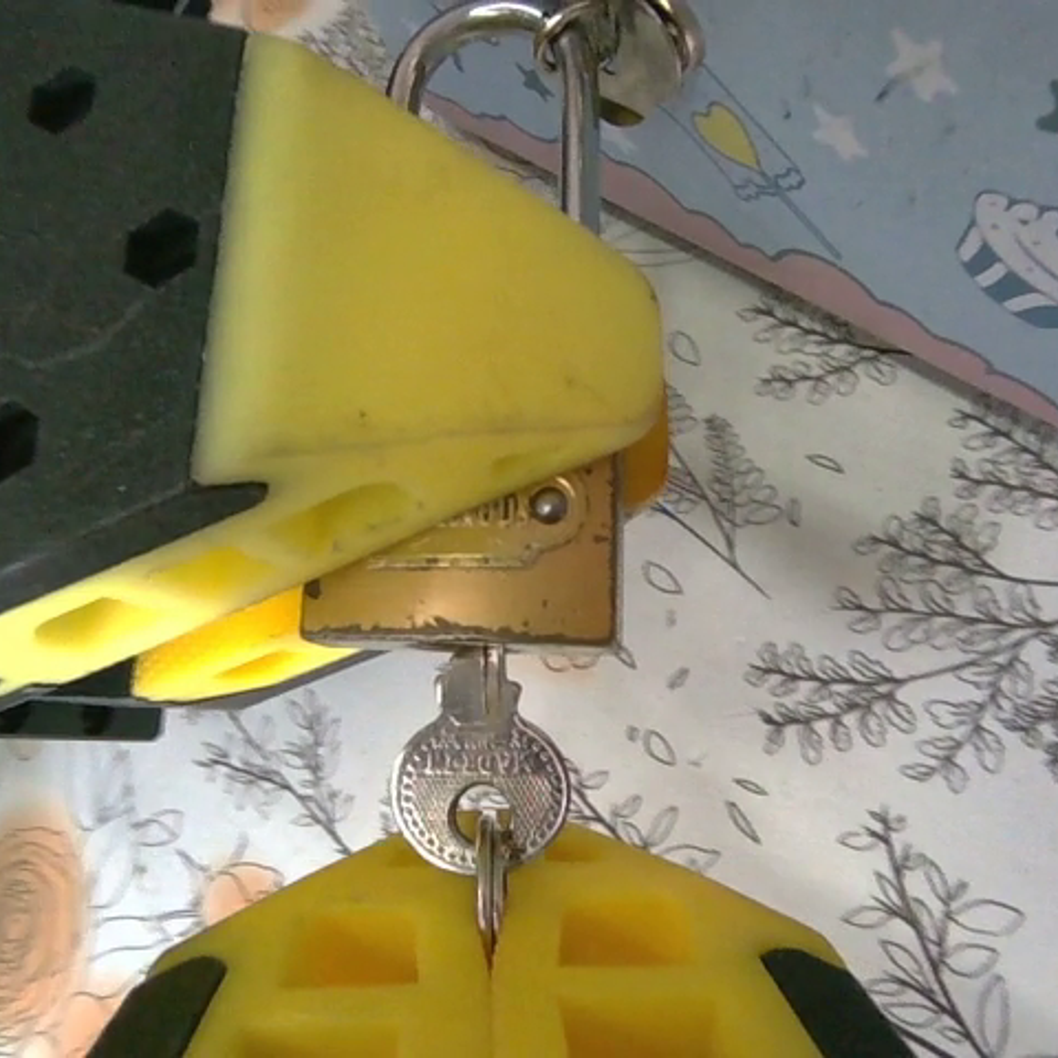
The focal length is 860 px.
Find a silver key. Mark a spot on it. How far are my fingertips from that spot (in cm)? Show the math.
Where the fingertips would meet: at (491, 856), depth ≈ 9.3 cm
Silver key: at (481, 743), depth ≈ 7.8 cm
Ahead = object depth − fingertip depth = 7.8 − 9.3 = -1.5 cm
Right of the fingertips ≈ -0.1 cm
Down from the fingertips ≈ -1.6 cm
Distance = √(ahead² + right² + down²) = √((-1.5)² + (-0.1)² + (-1.6)²) = 2.2 cm
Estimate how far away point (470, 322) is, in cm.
6.4
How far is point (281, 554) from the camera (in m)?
0.07
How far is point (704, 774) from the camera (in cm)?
11.2
